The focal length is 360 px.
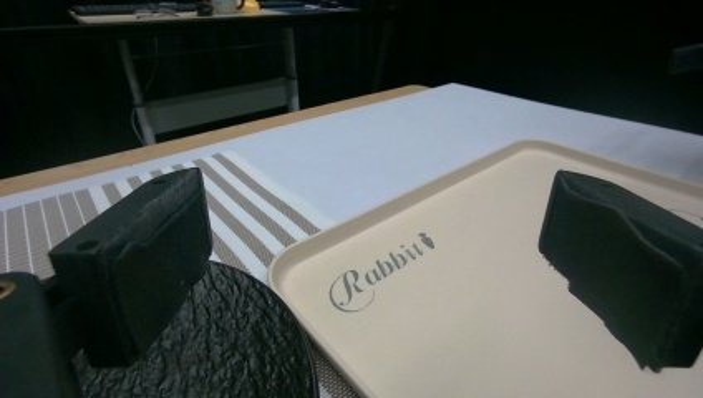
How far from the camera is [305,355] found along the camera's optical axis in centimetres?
17.3

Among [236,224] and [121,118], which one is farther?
[121,118]

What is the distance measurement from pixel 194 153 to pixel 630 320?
17.33 inches

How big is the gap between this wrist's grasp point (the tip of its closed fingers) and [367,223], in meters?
0.185

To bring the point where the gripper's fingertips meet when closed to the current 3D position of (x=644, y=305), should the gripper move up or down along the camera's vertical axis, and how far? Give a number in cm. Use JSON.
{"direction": "down", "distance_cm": 1.8}

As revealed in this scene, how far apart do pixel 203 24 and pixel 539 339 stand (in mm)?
1329

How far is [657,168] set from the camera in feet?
1.341

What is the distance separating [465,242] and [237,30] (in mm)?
1262

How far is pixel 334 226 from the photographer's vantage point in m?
0.280

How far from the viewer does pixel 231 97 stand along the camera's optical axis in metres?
1.712

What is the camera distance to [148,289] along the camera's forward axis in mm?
65

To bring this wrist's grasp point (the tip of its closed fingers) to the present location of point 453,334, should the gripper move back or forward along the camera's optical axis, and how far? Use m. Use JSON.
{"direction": "forward", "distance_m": 0.096}

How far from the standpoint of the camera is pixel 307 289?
0.237 metres

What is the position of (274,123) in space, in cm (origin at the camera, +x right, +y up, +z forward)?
(-11.7, 11.4, 54.2)

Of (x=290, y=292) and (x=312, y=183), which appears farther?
(x=312, y=183)

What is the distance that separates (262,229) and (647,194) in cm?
36.9

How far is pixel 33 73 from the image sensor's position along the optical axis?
1.203 m

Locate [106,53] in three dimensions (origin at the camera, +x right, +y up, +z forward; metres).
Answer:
(-0.945, 0.562, 1.377)

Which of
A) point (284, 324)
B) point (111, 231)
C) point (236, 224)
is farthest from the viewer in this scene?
point (236, 224)

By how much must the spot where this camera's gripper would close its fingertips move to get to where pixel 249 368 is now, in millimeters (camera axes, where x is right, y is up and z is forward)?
(-60, -81, 63)

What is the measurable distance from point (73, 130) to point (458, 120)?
1.458 meters

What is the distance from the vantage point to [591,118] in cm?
56.7

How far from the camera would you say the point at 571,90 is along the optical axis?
0.725 meters

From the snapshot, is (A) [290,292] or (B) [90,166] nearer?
(A) [290,292]

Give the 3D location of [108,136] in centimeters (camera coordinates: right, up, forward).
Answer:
(-99.7, 25.6, 146.4)

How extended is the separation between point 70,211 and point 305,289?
23.8 cm

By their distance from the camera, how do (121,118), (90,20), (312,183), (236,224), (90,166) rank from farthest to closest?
(121,118)
(90,20)
(90,166)
(312,183)
(236,224)
